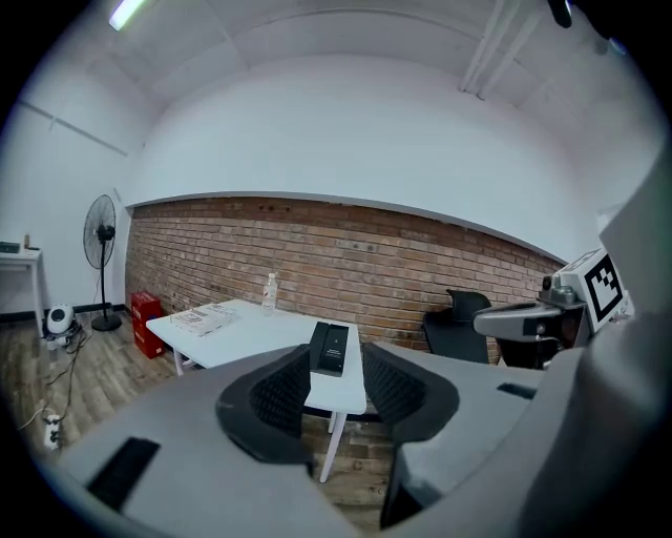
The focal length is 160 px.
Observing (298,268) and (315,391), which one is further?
(298,268)

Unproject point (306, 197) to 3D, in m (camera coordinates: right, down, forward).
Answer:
(-0.174, -0.401, 0.833)

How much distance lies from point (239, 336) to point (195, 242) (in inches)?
40.02

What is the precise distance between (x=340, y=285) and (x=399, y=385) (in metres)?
0.843

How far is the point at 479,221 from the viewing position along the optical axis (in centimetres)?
69.4

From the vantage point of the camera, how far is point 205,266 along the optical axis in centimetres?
99.3

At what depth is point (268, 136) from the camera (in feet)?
2.657

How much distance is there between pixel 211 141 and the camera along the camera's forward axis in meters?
0.860

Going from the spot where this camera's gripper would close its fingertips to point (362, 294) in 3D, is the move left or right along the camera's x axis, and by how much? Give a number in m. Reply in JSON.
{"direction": "right", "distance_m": 0.138}

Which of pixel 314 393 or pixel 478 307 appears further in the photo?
pixel 478 307

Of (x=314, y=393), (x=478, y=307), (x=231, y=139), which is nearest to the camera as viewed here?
(x=314, y=393)

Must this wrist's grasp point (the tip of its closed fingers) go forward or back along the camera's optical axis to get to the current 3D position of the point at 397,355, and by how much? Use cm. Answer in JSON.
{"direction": "back", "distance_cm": 3.4}

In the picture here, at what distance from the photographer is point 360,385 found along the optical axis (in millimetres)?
380

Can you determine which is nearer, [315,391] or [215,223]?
[315,391]

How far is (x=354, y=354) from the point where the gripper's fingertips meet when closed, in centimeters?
52.2

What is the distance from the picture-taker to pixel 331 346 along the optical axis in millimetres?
478

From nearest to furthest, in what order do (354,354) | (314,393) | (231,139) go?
(314,393) < (354,354) < (231,139)

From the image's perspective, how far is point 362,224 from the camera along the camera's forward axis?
2.953ft

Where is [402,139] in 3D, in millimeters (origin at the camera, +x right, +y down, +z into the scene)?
(376, -744, 723)

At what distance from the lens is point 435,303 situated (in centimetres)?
85.4

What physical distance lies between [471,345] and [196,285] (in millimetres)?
1856

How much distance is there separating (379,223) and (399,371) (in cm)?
91.3

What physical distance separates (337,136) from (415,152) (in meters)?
0.454

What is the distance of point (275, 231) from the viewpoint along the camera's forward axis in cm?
94.5

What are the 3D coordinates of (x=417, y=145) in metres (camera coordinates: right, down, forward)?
(0.458, -0.705, 0.715)

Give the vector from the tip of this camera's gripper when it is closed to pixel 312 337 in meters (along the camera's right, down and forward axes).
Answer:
(-0.090, 0.177, 0.389)

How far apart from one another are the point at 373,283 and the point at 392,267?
0.142 metres
